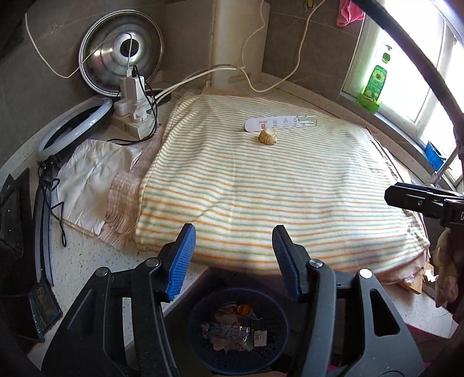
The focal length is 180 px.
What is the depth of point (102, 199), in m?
0.220
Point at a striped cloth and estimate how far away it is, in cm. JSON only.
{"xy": [261, 186], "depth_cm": 26.7}
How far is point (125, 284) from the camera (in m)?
0.060
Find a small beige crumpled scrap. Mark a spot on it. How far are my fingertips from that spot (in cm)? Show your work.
Where the fingertips would meet: at (231, 229), depth ≈ 13.1 cm
Small beige crumpled scrap: at (267, 136), depth ≈ 32.4 cm
Forward = object depth - fingertip depth = 32.4 - 13.1 = 19.3 cm
Right of the fingertips ≈ 6.7 cm
Down from the fingertips ≈ -12.2 cm
Straight-line distance = √(forward² + right² + down²) = √(19.3² + 6.7² + (-12.2)²) = 23.8 cm
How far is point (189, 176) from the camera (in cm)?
25.4
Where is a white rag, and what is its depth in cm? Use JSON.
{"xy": [93, 177], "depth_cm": 24.7}
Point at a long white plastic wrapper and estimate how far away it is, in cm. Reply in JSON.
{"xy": [280, 122], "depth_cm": 37.8}
